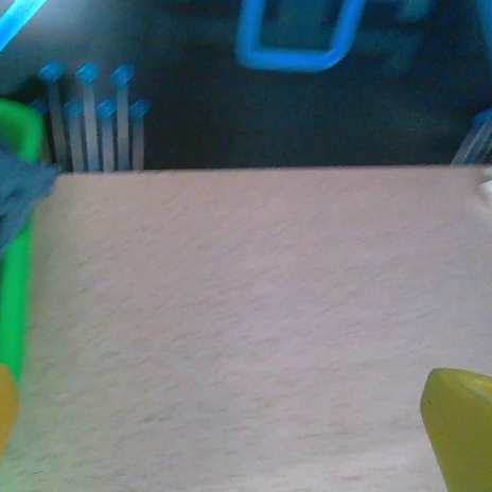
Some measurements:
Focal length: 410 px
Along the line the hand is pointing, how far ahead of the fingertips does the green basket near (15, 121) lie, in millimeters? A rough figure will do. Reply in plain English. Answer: Along the gripper's pointing direction, the green basket lies ahead of the fingertips by 344mm.
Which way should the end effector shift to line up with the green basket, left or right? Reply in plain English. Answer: Compared with the jaws, the green basket is off to the left.
